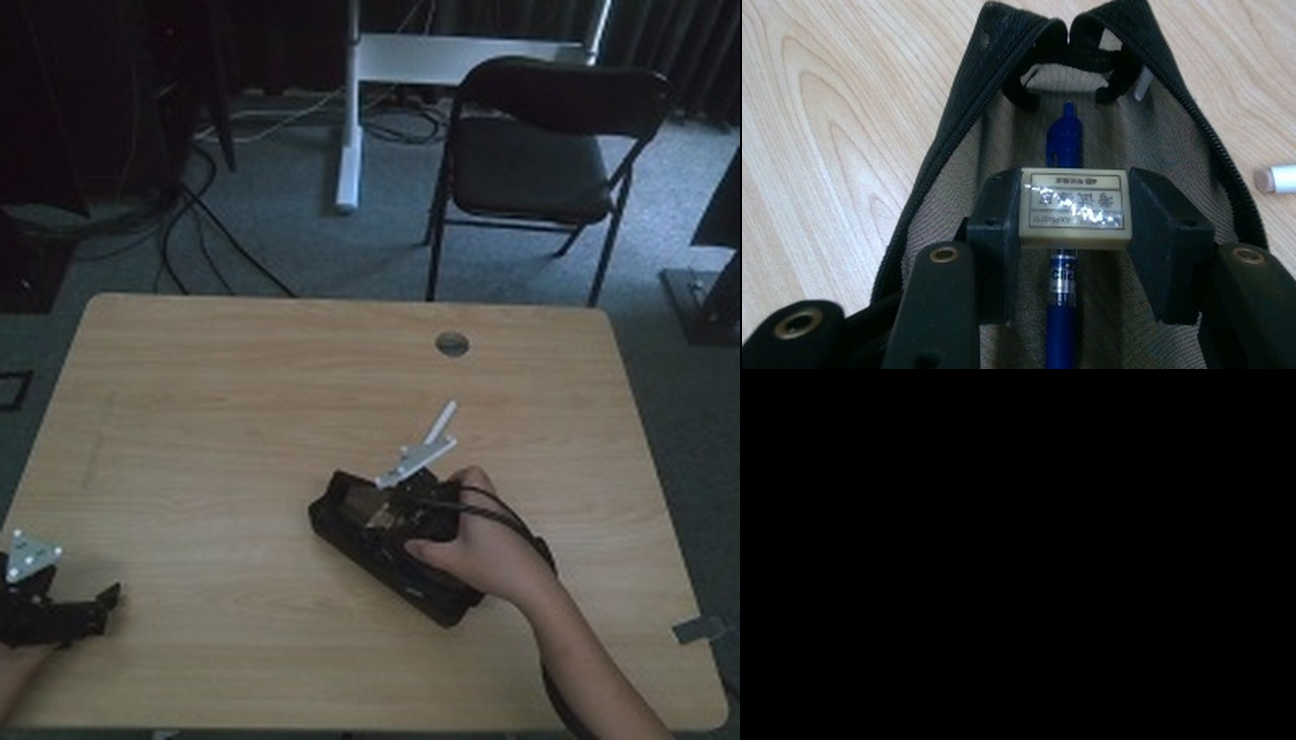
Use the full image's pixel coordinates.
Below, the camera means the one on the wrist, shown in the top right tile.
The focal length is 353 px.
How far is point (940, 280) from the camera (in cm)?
6.1
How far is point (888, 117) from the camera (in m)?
0.18
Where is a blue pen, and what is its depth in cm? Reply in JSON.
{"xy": [1065, 143], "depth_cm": 16.4}
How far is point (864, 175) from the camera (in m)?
0.17
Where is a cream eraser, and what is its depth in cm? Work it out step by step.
Position in the image: (1073, 201)
Opposite edges: (1076, 169), (1076, 248)
Size in pixels = 248 − 169 = 79 px
Real size ≈ 2.2 cm
Distance = focal length × real size ÷ size in pixels = 353 × 2.2 ÷ 79 = 9.8 cm
